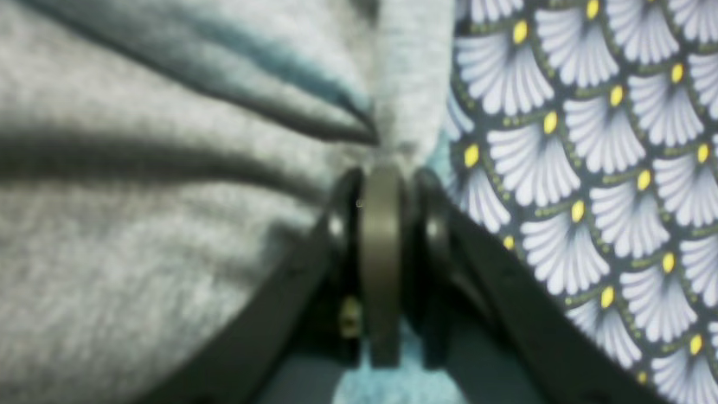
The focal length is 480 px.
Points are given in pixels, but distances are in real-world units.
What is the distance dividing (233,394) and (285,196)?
66 mm

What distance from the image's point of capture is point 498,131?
0.13 metres

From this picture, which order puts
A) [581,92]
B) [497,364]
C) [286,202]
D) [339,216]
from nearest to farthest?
[497,364] < [339,216] < [286,202] < [581,92]

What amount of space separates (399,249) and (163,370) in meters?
0.06

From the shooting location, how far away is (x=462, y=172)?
13.0 centimetres

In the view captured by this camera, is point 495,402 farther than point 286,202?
No

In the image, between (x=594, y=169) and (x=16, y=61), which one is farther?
(x=594, y=169)

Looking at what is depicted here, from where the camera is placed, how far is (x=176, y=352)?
0.11m

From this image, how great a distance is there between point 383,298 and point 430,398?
0.04 metres

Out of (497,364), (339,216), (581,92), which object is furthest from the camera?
(581,92)

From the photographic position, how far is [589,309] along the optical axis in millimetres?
134

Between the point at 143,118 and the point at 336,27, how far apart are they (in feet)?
0.17

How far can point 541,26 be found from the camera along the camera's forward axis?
14.0cm

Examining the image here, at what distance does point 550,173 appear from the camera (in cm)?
13.5

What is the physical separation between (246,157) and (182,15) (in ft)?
0.12

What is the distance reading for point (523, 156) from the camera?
13.4 centimetres

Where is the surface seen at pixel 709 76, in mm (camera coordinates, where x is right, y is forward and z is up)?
(118, 152, 43)

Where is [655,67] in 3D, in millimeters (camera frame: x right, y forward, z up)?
(96, 148, 44)

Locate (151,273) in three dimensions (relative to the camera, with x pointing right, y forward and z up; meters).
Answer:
(-0.047, 0.113, -0.017)

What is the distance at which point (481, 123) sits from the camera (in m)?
0.13

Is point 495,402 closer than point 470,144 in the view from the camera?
Yes

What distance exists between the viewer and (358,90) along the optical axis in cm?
12.5

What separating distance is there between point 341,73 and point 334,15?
0.051 feet
